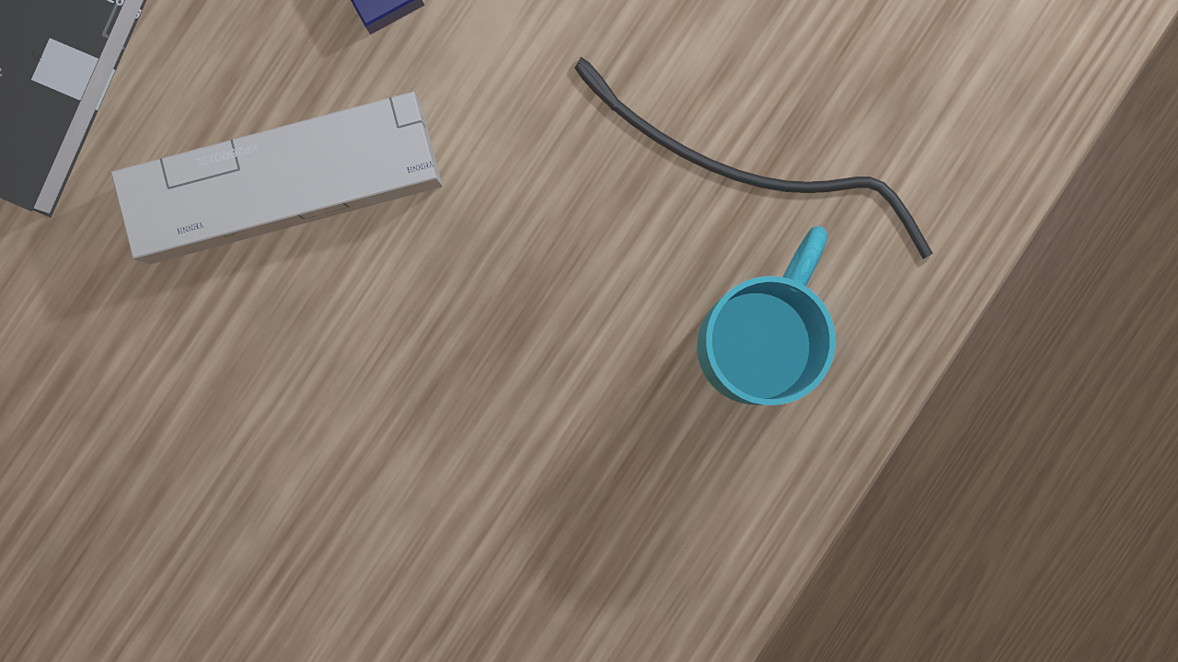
the surface at (954, 366) distance from the surface at (132, 508): 93 cm
direct distance the mug at pixel (770, 334)–the box at pixel (276, 178): 29 cm
the surface at (1068, 311) or the mug at pixel (770, 334) nearer camera: the mug at pixel (770, 334)
measured depth of the box at pixel (276, 178): 92 cm
measured distance the surface at (710, 77) to the surface at (506, 519): 28 cm
camera range to the surface at (710, 77): 95 cm
the surface at (954, 366) minus the surface at (289, 162) depth: 72 cm
the surface at (289, 162) / the surface at (907, 47) distance: 35 cm
